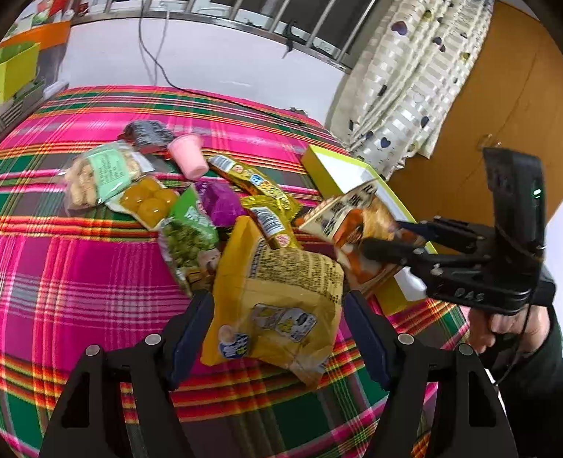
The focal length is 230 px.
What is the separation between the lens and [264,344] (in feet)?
0.41

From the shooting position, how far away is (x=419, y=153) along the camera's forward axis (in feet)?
2.96

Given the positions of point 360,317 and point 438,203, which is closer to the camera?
point 360,317

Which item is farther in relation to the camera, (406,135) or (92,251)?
(406,135)

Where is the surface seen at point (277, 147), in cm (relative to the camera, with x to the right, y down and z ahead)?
(-0.6, -14.2, 37.8)

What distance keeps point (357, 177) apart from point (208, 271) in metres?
0.37

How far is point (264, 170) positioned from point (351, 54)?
0.79 m

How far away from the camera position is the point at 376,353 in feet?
0.23

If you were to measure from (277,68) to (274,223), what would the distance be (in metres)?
0.71

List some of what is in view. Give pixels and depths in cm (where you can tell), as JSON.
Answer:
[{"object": "purple packet", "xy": [220, 202], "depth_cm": 17.8}, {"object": "green pea bag", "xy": [190, 231], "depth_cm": 13.0}, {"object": "pink plaid cloth", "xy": [76, 267]}, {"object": "green-labelled biscuit bag", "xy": [98, 172], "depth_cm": 14.6}, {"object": "pink cup", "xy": [188, 155], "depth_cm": 21.7}, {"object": "white tray", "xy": [337, 168], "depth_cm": 40.1}]

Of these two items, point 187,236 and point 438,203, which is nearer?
point 187,236

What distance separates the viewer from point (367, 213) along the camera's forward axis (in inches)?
7.02

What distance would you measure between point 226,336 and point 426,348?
0.10 m

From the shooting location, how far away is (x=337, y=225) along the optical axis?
0.19 m

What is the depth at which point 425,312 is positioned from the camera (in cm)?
24.1

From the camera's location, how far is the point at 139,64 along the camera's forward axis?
45.6 centimetres

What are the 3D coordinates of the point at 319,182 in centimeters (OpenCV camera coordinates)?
(5.5, -6.7, 32.1)

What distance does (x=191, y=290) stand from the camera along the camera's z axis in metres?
0.14
